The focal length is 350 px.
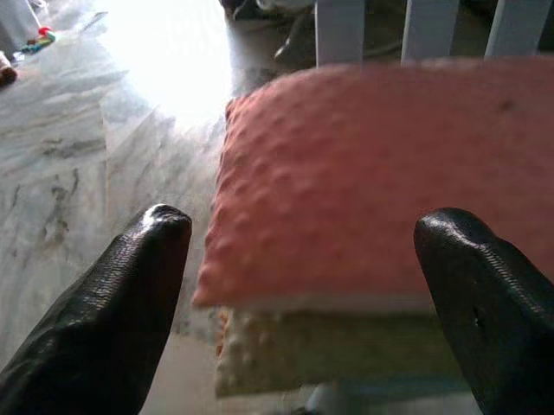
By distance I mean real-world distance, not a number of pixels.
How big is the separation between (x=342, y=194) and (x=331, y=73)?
13.8cm

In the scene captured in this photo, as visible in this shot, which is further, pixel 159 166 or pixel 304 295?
pixel 159 166

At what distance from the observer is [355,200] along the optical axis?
21.2cm

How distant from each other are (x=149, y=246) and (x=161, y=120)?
1037 mm

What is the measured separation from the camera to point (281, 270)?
0.663 feet

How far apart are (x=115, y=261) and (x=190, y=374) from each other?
570 mm

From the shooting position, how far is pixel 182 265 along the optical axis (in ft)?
0.319

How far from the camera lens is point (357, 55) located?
35.2 centimetres

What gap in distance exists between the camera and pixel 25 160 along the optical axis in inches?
37.91

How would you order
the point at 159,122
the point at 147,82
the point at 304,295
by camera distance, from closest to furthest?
the point at 304,295, the point at 159,122, the point at 147,82

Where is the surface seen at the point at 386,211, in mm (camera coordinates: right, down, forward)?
(61, 2, 207)

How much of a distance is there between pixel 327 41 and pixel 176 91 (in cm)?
89.3

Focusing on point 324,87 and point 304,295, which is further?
point 324,87

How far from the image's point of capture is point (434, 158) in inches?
8.72

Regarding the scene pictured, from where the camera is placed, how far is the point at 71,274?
72.9 cm

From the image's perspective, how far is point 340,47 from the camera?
34.9cm

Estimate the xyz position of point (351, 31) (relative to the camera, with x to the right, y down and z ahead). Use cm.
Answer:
(6.8, -17.2, 34.2)

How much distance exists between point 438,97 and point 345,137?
0.080m

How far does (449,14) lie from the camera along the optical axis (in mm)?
337

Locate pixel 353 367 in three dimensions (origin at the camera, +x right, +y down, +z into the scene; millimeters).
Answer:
(47, 104, 231)

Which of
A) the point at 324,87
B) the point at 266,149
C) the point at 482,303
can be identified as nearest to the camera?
the point at 482,303
